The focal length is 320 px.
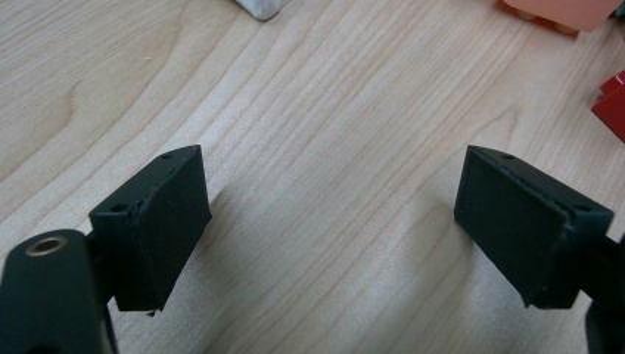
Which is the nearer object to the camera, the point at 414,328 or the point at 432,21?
the point at 414,328

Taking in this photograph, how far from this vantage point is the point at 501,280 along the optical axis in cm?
9.4

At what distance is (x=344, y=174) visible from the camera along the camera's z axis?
0.351 ft

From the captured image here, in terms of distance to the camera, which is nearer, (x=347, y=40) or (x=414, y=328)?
(x=414, y=328)

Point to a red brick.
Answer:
[610,103]

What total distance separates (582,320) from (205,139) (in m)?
0.128

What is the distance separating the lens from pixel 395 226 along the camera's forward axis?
0.330 feet

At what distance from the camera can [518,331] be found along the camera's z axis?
0.089m

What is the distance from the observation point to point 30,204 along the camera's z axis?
0.101 meters

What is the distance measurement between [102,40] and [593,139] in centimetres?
19.2

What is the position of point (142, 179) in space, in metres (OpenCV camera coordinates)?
(-0.034, 0.000, 0.064)

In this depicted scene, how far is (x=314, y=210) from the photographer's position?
10.2 cm

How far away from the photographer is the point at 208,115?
11.5cm

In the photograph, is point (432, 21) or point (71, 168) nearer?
point (71, 168)

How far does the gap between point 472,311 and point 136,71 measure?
0.467 feet

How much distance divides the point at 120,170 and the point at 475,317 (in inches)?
4.70

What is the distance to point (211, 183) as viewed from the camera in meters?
0.105

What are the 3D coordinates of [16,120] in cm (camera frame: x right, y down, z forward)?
(-10.6, -2.0, 11.4)
